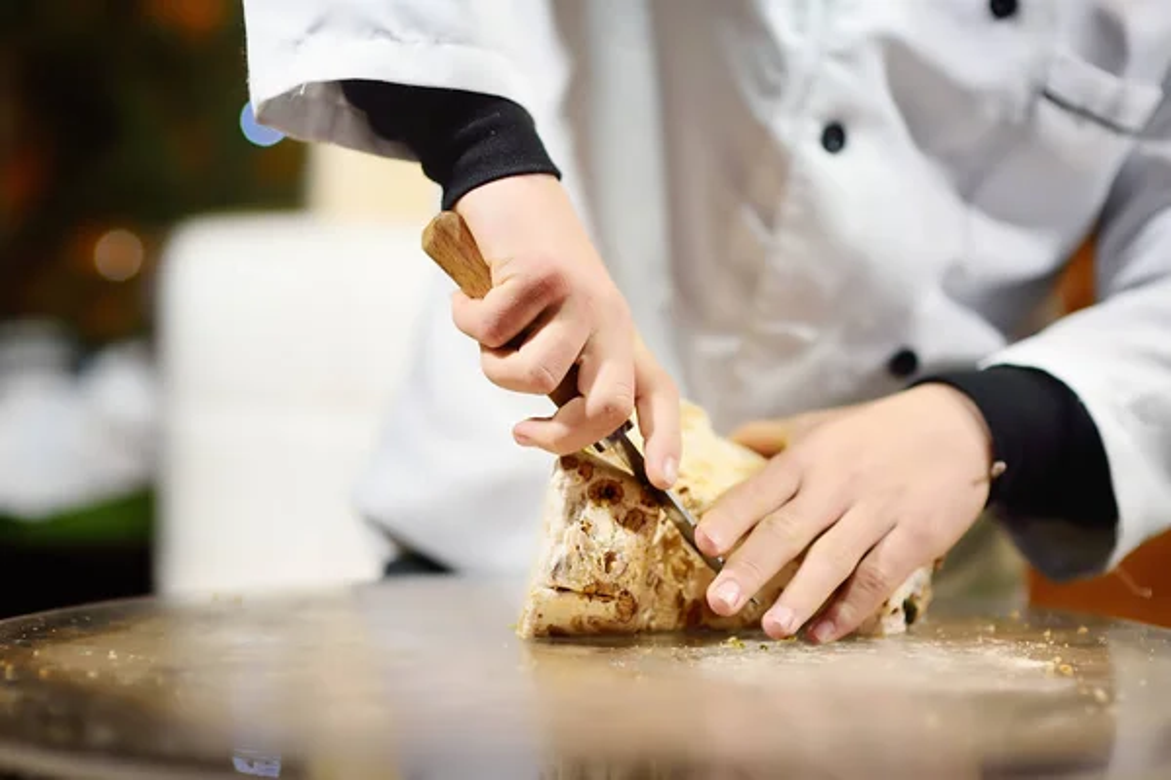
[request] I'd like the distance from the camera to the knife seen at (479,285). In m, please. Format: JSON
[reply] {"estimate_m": 0.927}
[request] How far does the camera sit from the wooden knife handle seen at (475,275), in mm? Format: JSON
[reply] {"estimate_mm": 927}
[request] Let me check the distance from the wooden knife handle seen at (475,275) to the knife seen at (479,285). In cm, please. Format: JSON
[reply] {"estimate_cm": 0.5}
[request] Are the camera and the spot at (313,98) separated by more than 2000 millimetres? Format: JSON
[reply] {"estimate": false}
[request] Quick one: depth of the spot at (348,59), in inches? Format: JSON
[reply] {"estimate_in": 38.5}
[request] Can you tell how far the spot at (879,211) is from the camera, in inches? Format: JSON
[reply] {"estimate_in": 45.1}
